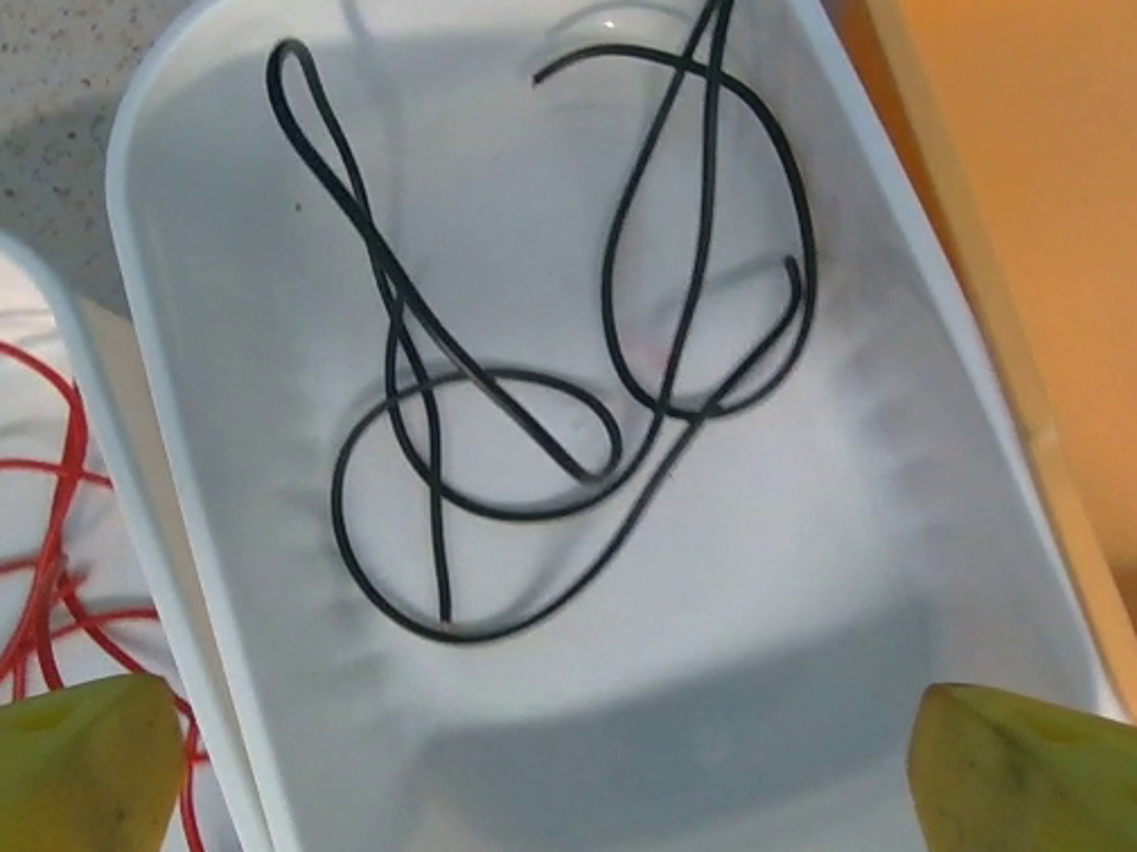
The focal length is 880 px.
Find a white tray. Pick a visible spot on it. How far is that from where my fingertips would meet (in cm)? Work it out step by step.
Where the fingertips would meet: pixel (542, 729), depth ~ 9.3 cm
White tray: pixel (668, 767), depth ~ 22.1 cm
Ahead = object depth - fingertip depth = 22.1 - 9.3 = 12.8 cm
Right of the fingertips ~ 3.4 cm
Down from the fingertips ~ 5.7 cm
Straight-line distance = sqrt(ahead**2 + right**2 + down**2) = sqrt(12.8**2 + 3.4**2 + 5.7**2) = 14.4 cm
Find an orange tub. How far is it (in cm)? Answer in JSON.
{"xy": [1050, 23], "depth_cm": 22.9}
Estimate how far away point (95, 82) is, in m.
0.289
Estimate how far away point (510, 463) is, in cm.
24.1
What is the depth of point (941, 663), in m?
0.210
